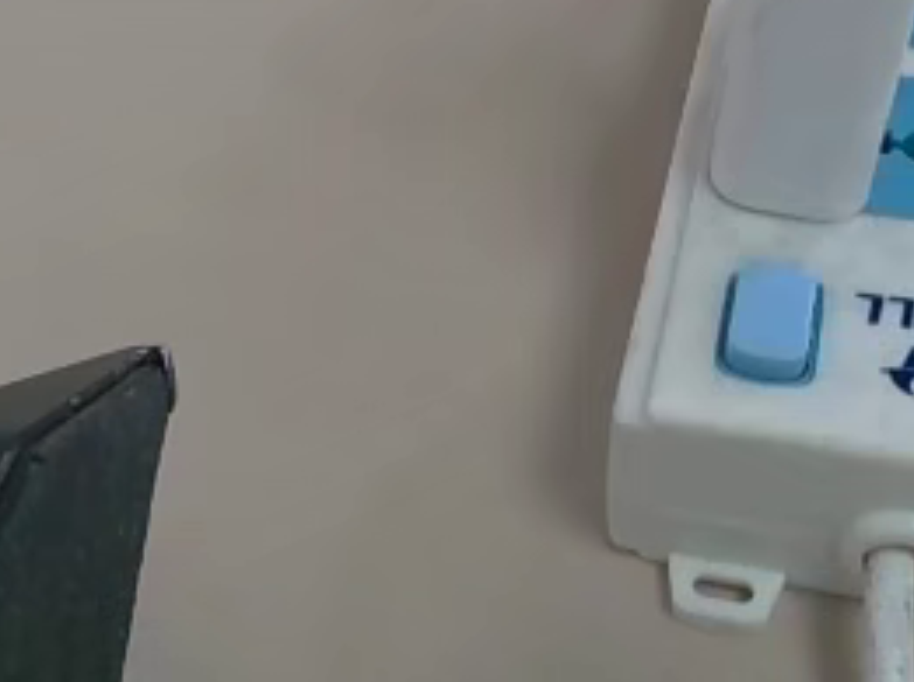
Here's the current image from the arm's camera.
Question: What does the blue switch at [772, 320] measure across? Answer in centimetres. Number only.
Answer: 1.2

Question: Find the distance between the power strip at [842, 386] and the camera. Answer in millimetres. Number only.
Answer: 174

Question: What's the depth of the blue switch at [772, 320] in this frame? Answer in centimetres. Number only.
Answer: 17.7

